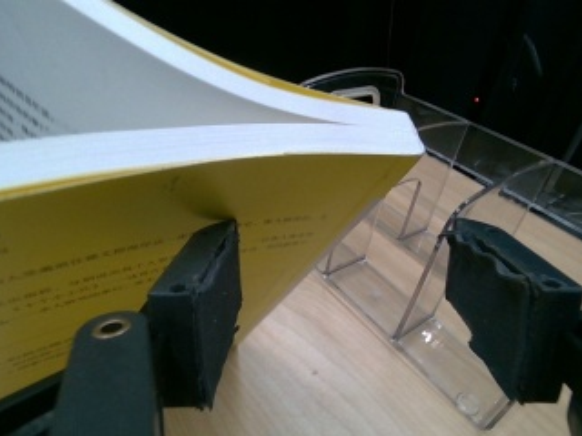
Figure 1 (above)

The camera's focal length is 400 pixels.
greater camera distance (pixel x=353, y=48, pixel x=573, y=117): pixel x=573, y=117
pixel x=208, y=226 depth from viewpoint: 0.1 meters
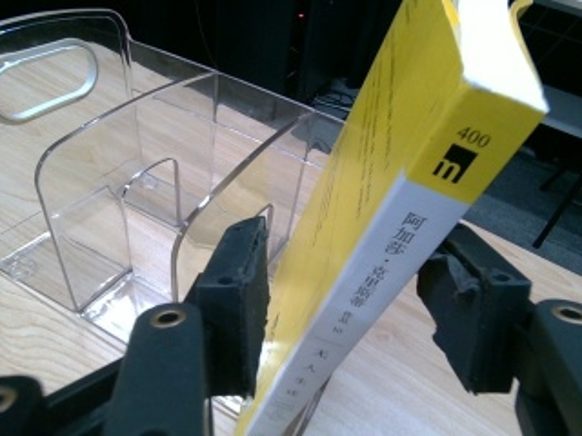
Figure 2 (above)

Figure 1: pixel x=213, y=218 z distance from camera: 0.1 meters
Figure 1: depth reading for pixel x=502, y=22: 1.4 meters
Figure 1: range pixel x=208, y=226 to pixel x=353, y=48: 1.6 meters
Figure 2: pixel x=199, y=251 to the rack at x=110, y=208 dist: 0.1 meters
